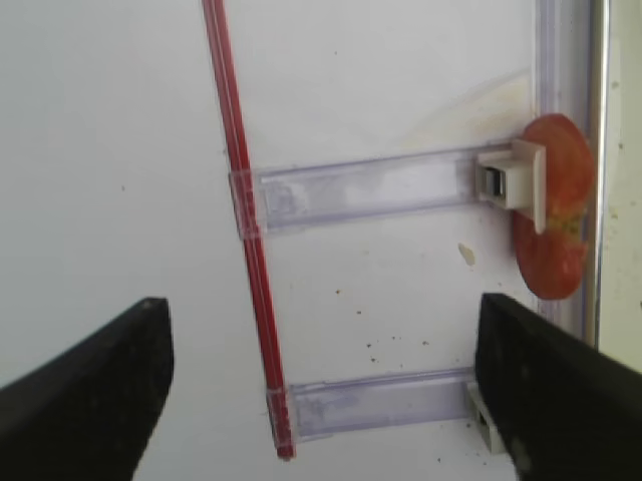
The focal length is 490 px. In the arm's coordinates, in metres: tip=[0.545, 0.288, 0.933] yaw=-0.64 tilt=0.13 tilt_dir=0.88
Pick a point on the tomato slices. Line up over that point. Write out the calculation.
Tomato slices: pixel (551, 211)
Going straight down, the gripper lands at: (319, 197)
Offset right in the picture ≈ 0.105 m
Offset up in the picture ≈ 0.002 m
Picture right, in the arm's axes = (cos(yaw), sin(yaw)) = (cos(-0.64), sin(-0.64)) = (0.802, -0.597)
Picture up, in the arm's axes = (-sin(yaw), cos(yaw)) = (0.597, 0.802)
Move = offset right · picture right + offset up · picture up = 0.105 · (0.802, -0.597) + 0.002 · (0.597, 0.802) = (0.085, -0.061) m
Target = tip + move = (0.545, 0.288) + (0.085, -0.061) = (0.630, 0.227) m
Length of the move = √(0.085² + (-0.061)²) = 0.105 m
Lined up before the move (within 0.02 m)? 0.105 ≥ 0.02, so no
